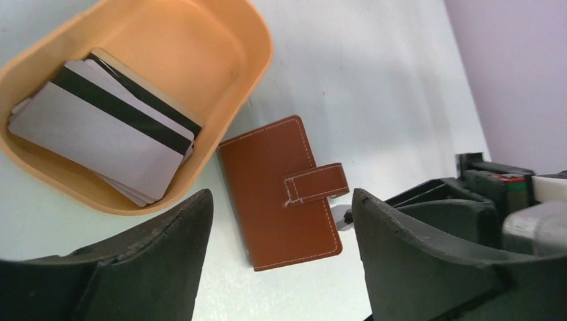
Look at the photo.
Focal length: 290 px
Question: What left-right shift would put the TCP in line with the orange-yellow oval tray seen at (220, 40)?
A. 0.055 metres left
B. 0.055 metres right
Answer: A. 0.055 metres left

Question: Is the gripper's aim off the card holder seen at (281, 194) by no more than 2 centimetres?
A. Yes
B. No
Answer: B. No

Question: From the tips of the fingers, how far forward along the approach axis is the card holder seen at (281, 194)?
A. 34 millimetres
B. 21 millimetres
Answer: A. 34 millimetres

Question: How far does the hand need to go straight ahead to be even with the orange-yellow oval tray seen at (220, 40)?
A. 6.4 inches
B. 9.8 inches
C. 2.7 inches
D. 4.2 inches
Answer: A. 6.4 inches

